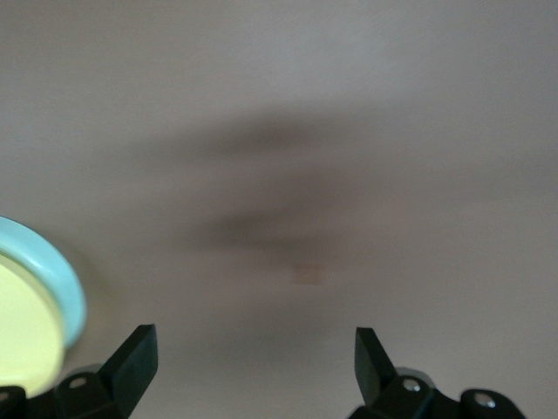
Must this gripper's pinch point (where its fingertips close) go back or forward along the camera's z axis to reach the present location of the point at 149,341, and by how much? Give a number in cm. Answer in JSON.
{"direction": "back", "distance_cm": 2.2}

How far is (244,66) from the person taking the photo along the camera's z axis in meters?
0.278

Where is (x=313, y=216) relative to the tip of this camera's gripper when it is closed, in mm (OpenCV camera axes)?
(41, -55, 152)

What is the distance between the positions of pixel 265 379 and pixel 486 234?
0.276 metres

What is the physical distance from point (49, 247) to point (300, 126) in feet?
0.904

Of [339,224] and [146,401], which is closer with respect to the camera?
[339,224]

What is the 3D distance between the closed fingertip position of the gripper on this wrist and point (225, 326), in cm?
20.9

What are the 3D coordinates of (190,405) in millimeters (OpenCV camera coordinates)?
(-106, 228, 393)

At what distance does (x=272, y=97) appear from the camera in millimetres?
284

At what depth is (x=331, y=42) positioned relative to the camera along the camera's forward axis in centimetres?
26.9

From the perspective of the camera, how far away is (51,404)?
98mm

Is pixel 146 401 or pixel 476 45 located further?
pixel 146 401

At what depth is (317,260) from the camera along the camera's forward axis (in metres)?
0.329

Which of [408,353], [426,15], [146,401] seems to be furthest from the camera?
[146,401]

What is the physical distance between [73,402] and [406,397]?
96 millimetres

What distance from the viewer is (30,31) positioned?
0.277m

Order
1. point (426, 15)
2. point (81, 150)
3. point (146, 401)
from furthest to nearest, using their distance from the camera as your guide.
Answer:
point (146, 401) > point (81, 150) > point (426, 15)

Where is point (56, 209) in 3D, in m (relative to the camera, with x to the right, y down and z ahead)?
(-0.219, -0.001, 0.326)

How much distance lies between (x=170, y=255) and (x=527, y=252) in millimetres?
345

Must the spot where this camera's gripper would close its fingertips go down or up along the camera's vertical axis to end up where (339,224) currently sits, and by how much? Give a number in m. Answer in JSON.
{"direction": "up", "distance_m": 0.047}

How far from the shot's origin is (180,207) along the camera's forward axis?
0.319 m

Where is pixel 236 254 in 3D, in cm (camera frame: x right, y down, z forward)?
(-4.4, 4.3, 33.1)

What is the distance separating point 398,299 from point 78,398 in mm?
302

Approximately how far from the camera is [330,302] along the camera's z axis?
13.51 inches

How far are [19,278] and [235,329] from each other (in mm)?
214

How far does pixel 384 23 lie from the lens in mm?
263
